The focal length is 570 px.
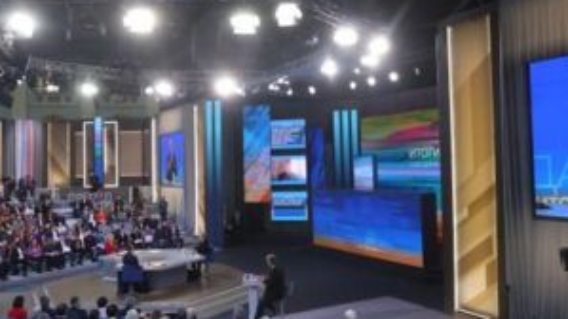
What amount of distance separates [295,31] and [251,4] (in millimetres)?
5491

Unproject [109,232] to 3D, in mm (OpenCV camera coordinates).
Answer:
(-5701, 2457, 19435)

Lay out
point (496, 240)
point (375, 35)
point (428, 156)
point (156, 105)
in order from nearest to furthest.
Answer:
point (496, 240) < point (375, 35) < point (428, 156) < point (156, 105)

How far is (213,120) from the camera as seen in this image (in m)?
21.5

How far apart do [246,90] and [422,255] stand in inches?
390

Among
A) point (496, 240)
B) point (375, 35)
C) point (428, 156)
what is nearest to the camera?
point (496, 240)

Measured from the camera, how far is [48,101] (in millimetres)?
28393

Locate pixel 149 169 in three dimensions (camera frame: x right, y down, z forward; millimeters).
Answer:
(-6902, 608, 30637)

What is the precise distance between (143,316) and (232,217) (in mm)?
12309

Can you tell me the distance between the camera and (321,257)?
61.9ft

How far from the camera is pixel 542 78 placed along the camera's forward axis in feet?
29.0

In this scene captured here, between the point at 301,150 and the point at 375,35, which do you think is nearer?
the point at 375,35

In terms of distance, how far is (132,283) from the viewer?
14366 mm

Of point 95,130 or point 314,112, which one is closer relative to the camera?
point 314,112

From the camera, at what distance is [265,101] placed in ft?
72.6

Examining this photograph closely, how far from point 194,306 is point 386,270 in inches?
220

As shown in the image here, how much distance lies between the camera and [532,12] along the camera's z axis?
9070 millimetres

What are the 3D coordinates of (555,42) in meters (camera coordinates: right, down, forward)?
(4.25, -1.82, 8.73)

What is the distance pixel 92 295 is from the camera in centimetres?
1428

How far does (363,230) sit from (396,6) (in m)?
7.05

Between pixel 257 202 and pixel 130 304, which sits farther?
pixel 257 202

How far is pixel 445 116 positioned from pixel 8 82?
1198 centimetres

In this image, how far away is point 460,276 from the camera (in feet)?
33.7
